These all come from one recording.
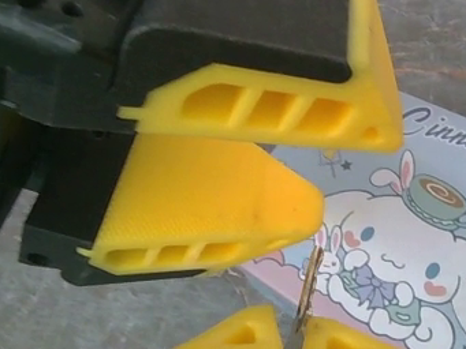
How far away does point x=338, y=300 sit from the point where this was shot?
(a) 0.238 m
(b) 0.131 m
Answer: a
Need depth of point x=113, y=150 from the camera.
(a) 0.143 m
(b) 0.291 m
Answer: a
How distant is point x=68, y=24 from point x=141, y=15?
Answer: 0.010 m.
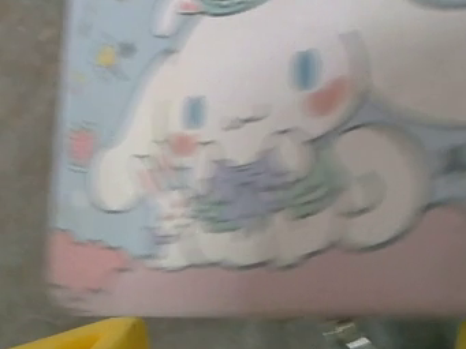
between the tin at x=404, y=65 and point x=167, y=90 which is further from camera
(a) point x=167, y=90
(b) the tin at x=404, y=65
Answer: a
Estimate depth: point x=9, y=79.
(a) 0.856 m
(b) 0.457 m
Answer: b
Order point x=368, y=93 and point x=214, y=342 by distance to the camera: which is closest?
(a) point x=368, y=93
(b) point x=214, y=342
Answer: a
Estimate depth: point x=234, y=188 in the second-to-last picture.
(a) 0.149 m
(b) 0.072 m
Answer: a
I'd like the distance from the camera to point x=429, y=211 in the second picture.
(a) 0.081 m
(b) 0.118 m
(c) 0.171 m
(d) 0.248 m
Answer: a
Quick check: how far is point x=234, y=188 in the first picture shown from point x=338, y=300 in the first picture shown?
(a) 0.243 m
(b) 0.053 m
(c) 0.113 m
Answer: c
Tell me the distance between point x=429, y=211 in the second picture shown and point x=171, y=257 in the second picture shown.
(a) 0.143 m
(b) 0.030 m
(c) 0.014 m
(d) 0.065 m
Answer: d
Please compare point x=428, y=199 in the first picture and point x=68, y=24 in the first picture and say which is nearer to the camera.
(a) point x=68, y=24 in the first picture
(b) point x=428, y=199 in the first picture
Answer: a
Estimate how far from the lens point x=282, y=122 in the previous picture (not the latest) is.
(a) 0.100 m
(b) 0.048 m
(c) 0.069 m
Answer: a
